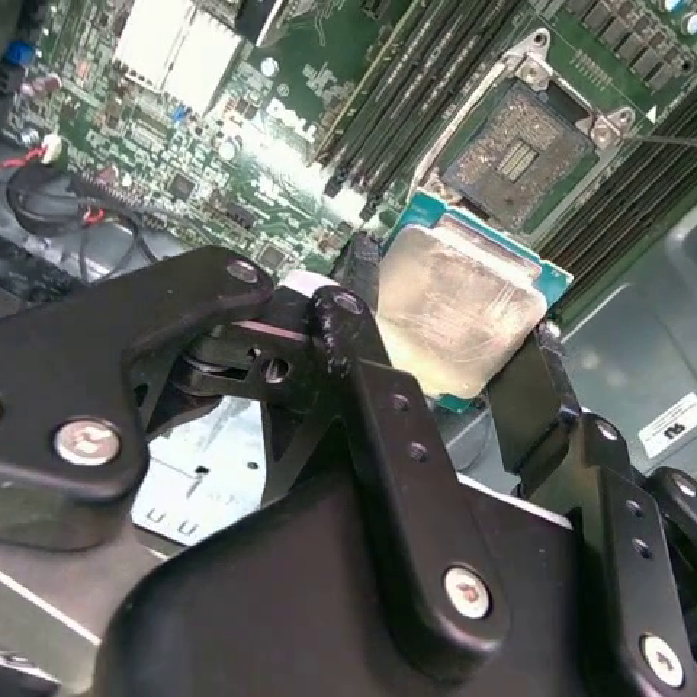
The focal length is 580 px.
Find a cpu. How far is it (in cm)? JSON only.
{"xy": [459, 308], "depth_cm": 14.2}
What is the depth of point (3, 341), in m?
0.065
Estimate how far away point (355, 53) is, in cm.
26.1
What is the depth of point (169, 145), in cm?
28.7
